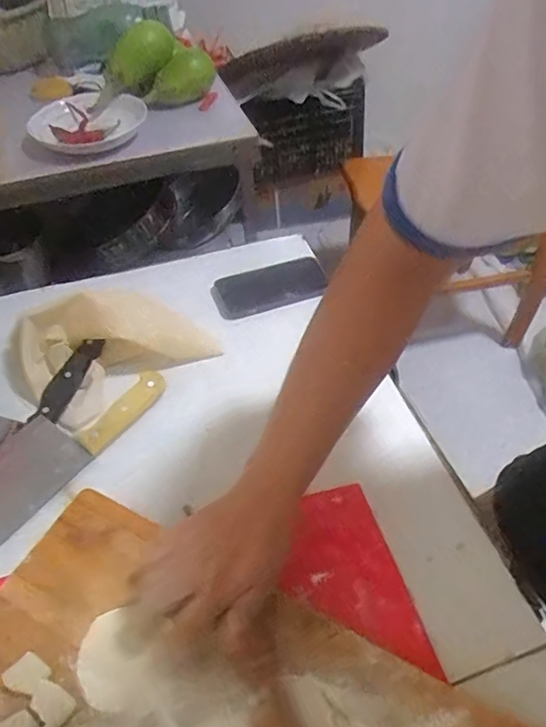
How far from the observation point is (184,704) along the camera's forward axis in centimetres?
39.7

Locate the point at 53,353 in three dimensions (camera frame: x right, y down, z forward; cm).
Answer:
(-25.6, -1.1, 63.8)

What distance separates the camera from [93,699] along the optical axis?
1.309 ft

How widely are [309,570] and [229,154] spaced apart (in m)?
0.775

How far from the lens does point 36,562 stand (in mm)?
470

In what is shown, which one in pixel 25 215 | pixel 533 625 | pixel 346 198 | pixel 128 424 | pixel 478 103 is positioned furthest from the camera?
pixel 346 198

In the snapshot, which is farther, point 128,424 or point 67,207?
point 67,207

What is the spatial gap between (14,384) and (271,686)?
1.413ft

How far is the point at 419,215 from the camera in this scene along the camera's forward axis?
34.2 centimetres

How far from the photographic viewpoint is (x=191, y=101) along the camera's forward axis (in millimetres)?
1017

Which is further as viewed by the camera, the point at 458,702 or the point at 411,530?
the point at 411,530

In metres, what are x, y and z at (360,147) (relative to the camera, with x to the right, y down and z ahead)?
(0.297, -0.736, 1.861)

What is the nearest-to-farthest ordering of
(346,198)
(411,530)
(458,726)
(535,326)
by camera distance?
(458,726) → (411,530) → (535,326) → (346,198)

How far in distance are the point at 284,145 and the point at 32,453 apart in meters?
1.487

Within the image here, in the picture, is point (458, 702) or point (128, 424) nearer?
point (458, 702)

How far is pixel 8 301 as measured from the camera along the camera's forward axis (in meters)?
0.755

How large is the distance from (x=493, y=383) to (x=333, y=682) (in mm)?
1255

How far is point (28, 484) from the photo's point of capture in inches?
21.42

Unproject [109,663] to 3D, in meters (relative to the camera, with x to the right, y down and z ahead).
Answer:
(-0.124, 0.227, 0.414)

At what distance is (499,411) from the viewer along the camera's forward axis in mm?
1481

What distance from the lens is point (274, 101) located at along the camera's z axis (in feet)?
5.561

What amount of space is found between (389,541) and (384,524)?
0.055 ft

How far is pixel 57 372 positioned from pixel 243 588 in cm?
36.6
